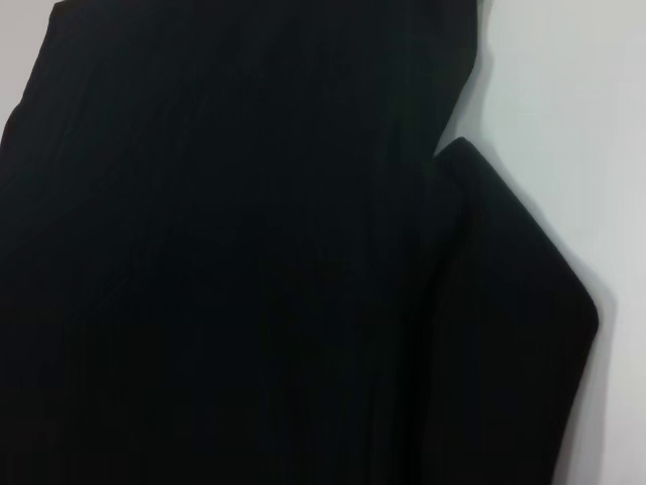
### Which of the surface at (548, 196) and the surface at (237, 184) is the camera farther from?
surface at (237, 184)

### Measure how far the surface at (548, 196) and the surface at (83, 324) are from each other. Use cm. Round it. Number only.
30

### Is the sleeve located at (505, 323) at a shallower depth than the surface at (83, 324)? Yes or no?
yes

### For the log: distance between the sleeve located at (505, 323) and the surface at (46, 307) in cm? Round it. Number only.
34

### Which one is deeper in the image, the surface at (96, 243) or the surface at (226, 364)?
surface at (96, 243)

### Please tell me the depth of the surface at (46, 307) as seen from the camera. Use cm. Round it. Number only.
44

### Need depth of the surface at (272, 91) from the camera. Use cm. Round it. Number only.
40

### Can you estimate how far the surface at (237, 184) is from the surface at (272, 91) in cm? Round it. Number only.
7

